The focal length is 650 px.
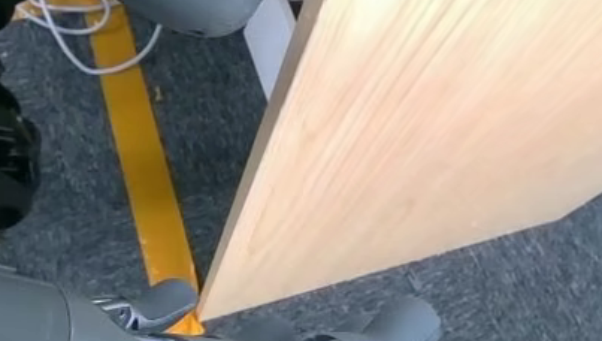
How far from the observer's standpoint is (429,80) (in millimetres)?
381

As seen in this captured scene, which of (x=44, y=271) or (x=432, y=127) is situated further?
(x=44, y=271)

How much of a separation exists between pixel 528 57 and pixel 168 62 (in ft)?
2.136

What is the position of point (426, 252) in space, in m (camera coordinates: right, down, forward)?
(0.167, 0.108, 0.875)

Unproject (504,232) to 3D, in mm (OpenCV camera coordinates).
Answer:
(286, 87, 929)

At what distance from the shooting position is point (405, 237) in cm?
74.6

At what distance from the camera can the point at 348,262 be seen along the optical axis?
0.766 m

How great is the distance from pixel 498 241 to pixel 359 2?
2.432 feet

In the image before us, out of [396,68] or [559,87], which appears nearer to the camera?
[396,68]

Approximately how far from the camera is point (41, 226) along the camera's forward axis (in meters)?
0.803

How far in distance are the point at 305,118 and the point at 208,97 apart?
1.937 feet

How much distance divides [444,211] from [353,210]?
159mm

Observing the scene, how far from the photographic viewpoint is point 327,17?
0.282m

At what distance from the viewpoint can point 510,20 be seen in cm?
34.6

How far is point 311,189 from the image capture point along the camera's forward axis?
48.4 centimetres

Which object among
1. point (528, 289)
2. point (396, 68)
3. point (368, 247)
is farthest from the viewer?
point (528, 289)

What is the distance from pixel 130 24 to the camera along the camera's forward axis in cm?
95.7

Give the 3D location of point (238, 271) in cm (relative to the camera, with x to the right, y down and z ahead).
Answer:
(-6.2, 9.9, 63.2)

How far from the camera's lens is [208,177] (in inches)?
34.93

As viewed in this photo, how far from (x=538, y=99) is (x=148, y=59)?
2.055ft

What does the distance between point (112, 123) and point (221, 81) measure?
0.175 m

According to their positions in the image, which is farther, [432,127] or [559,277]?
[559,277]

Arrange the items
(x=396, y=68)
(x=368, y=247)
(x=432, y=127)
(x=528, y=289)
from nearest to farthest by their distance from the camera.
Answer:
(x=396, y=68) → (x=432, y=127) → (x=368, y=247) → (x=528, y=289)
